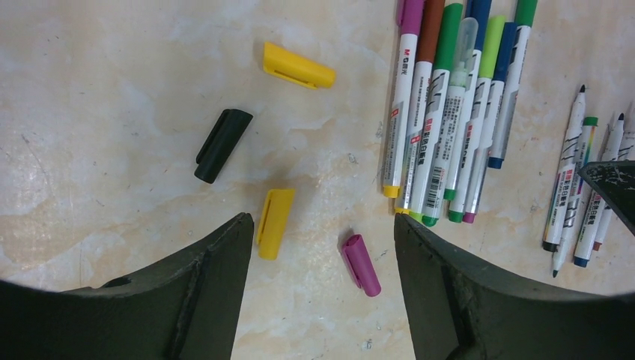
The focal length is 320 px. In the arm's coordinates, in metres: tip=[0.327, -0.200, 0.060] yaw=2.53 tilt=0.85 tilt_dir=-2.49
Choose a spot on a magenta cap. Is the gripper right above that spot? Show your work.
Magenta cap: at (353, 247)
Spot straight below the gripper: (297, 207)
Gap right in the picture ~ 0.033 m
Gap up in the picture ~ -0.026 m
Picture right, in the arm's axes = (cos(yaw), sin(yaw)) = (cos(2.53), sin(2.53)) = (-0.819, 0.574)
Picture up, in the arm's axes = (-sin(yaw), cos(yaw)) = (-0.574, -0.819)
Move = gap right * picture right + gap up * picture up = 0.033 * (-0.819, 0.574) + (-0.026) * (-0.574, -0.819) = (-0.012, 0.040) m
New position = tip + move = (0.327, -0.200) + (-0.012, 0.040) = (0.315, -0.160) m
Length of the move = sqrt((-0.012)**2 + 0.040**2) = 0.042 m
Lined up (within 0.02 m)? 0.042 >= 0.02, so no
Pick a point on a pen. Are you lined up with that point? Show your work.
Pen: at (411, 14)
Spot straight below the gripper: (297, 207)
Gap right in the picture ~ 0.066 m
Gap up in the picture ~ 0.115 m
Picture right, in the arm's axes = (cos(yaw), sin(yaw)) = (cos(2.53), sin(2.53)) = (-0.819, 0.574)
Picture up, in the arm's axes = (-sin(yaw), cos(yaw)) = (-0.574, -0.819)
Move = gap right * picture right + gap up * picture up = 0.066 * (-0.819, 0.574) + 0.115 * (-0.574, -0.819) = (-0.120, -0.056) m
New position = tip + move = (0.327, -0.200) + (-0.120, -0.056) = (0.207, -0.256) m
Length of the move = sqrt((-0.120)**2 + (-0.056)**2) = 0.132 m
Lined up (within 0.02 m)? 0.132 >= 0.02, so no
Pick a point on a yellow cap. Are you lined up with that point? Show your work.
Yellow cap: at (290, 67)
Spot straight below the gripper: (297, 207)
Gap right in the picture ~ -0.008 m
Gap up in the picture ~ 0.077 m
Picture right, in the arm's axes = (cos(yaw), sin(yaw)) = (cos(2.53), sin(2.53)) = (-0.819, 0.574)
Picture up, in the arm's axes = (-sin(yaw), cos(yaw)) = (-0.574, -0.819)
Move = gap right * picture right + gap up * picture up = -0.008 * (-0.819, 0.574) + 0.077 * (-0.574, -0.819) = (-0.038, -0.068) m
New position = tip + move = (0.327, -0.200) + (-0.038, -0.068) = (0.289, -0.268) m
Length of the move = sqrt((-0.038)**2 + (-0.068)**2) = 0.078 m
Lined up (within 0.02 m)? 0.078 >= 0.02, so no
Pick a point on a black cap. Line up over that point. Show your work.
Black cap: at (234, 119)
Spot straight below the gripper: (297, 207)
Gap right in the picture ~ -0.037 m
Gap up in the picture ~ 0.049 m
Picture right, in the arm's axes = (cos(yaw), sin(yaw)) = (cos(2.53), sin(2.53)) = (-0.819, 0.574)
Picture up, in the arm's axes = (-sin(yaw), cos(yaw)) = (-0.574, -0.819)
Move = gap right * picture right + gap up * picture up = -0.037 * (-0.819, 0.574) + 0.049 * (-0.574, -0.819) = (0.002, -0.061) m
New position = tip + move = (0.327, -0.200) + (0.002, -0.061) = (0.329, -0.261) m
Length of the move = sqrt(0.002**2 + (-0.061)**2) = 0.061 m
Lined up before the move (within 0.02 m)? 0.061 >= 0.02, so no
